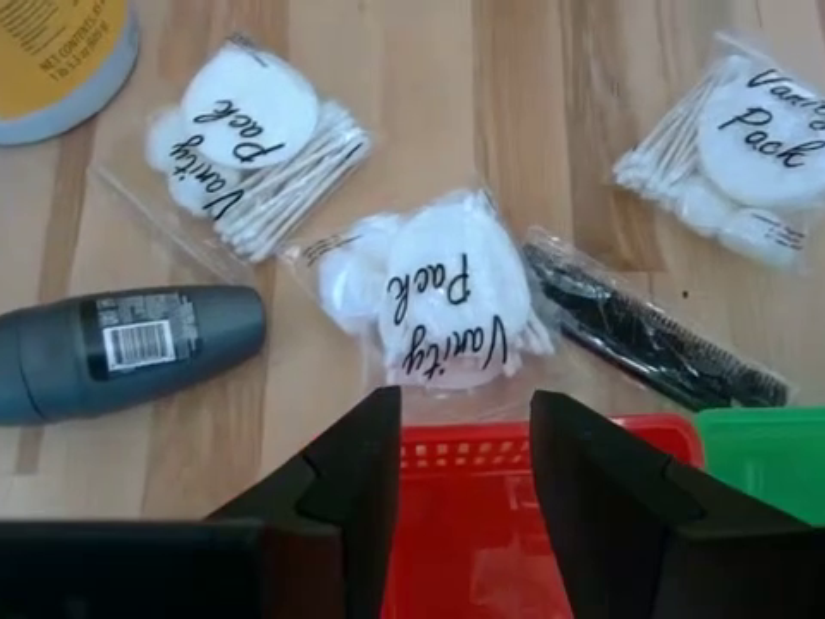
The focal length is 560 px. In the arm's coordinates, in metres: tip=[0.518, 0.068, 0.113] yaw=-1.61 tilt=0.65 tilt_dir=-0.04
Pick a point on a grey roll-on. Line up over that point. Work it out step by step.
Grey roll-on: at (95, 351)
Going straight down, the gripper lands at: (448, 433)
Error right in the picture ≈ -0.124 m
Error up in the picture ≈ 0.029 m
Picture right, in the arm's axes = (cos(yaw), sin(yaw)) = (cos(-1.61), sin(-1.61)) = (-0.039, -0.999)
Picture up, in the arm's axes = (-sin(yaw), cos(yaw)) = (0.999, -0.039)
Move = error right · picture right + error up · picture up = -0.124 · (-0.039, -0.999) + 0.029 · (0.999, -0.039) = (0.034, 0.123) m
Target = tip + move = (0.518, 0.068) + (0.034, 0.123) = (0.552, 0.191) m
Length of the move = √(0.034² + 0.123²) = 0.128 m
Already lined up (within 0.02 m)? 0.128 ≥ 0.02, so no
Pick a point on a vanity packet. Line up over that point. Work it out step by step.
Vanity packet: at (433, 288)
Going straight down, the gripper lands at: (448, 433)
Error right in the picture ≈ -0.003 m
Error up in the picture ≈ 0.055 m
Picture right, in the arm's axes = (cos(yaw), sin(yaw)) = (cos(-1.61), sin(-1.61)) = (-0.039, -0.999)
Picture up, in the arm's axes = (-sin(yaw), cos(yaw)) = (0.999, -0.039)
Move = error right · picture right + error up · picture up = -0.003 · (-0.039, -0.999) + 0.055 · (0.999, -0.039) = (0.055, 0.001) m
Target = tip + move = (0.518, 0.068) + (0.055, 0.001) = (0.573, 0.069) m
Length of the move = √(0.055² + 0.001²) = 0.055 m
Already lined up (within 0.02 m)? 0.055 ≥ 0.02, so no
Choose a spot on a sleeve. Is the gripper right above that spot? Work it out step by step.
Sleeve: at (652, 324)
Going straight down, the gripper lands at: (448, 433)
Error right in the picture ≈ 0.091 m
Error up in the picture ≈ 0.050 m
Picture right, in the arm's axes = (cos(yaw), sin(yaw)) = (cos(-1.61), sin(-1.61)) = (-0.039, -0.999)
Picture up, in the arm's axes = (-sin(yaw), cos(yaw)) = (0.999, -0.039)
Move = error right · picture right + error up · picture up = 0.091 · (-0.039, -0.999) + 0.050 · (0.999, -0.039) = (0.046, -0.093) m
Target = tip + move = (0.518, 0.068) + (0.046, -0.093) = (0.564, -0.025) m
Length of the move = √(0.046² + (-0.093)²) = 0.104 m
Lined up (within 0.02 m)? 0.104 ≥ 0.02, so no
